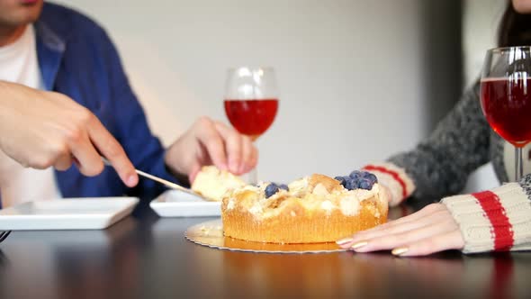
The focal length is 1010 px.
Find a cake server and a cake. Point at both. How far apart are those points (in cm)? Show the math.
Cake server: at (162, 181), depth ≈ 142.0 cm
Cake: at (295, 206), depth ≈ 117.1 cm
Difference in the image plane ≈ 18.1 cm
Depth difference = 142.0 − 117.1 = 24.9 cm
Straight-line distance = √(difference in the image plane² + depth difference²) = √(18.1² + 24.9²) = 30.8 cm
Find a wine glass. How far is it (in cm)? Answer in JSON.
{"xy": [251, 103], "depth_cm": 176.0}
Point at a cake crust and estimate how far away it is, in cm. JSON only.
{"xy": [301, 223], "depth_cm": 116.4}
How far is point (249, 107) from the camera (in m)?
1.762
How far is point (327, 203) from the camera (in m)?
1.172
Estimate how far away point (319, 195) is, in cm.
118.6
